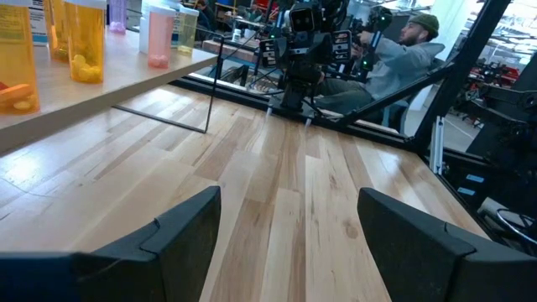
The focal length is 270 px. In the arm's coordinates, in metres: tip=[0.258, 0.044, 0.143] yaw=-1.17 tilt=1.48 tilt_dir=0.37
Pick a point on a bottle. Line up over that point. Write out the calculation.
Bottle: pixel (19, 100)
Spot straight below the gripper: below the picture
Offset right in the picture ~ -0.147 m
Offset up in the picture ~ 0.053 m
Picture right, in the arm's axes = (cos(yaw), sin(yaw)) = (cos(-1.17), sin(-1.17)) = (0.390, -0.921)
Picture up, in the arm's axes = (-sin(yaw), cos(yaw)) = (0.921, 0.390)
Move = offset right * picture right + offset up * picture up = -0.147 * (0.390, -0.921) + 0.053 * (0.921, 0.390) = (-0.009, 0.156) m
New position = tip + move = (0.258, 0.044) + (-0.009, 0.156) = (0.249, 0.200) m
Length of the move = sqrt((-0.009)**2 + 0.156**2) = 0.156 m
Lined up before the move (within 0.02 m)? 0.156 >= 0.02, so no
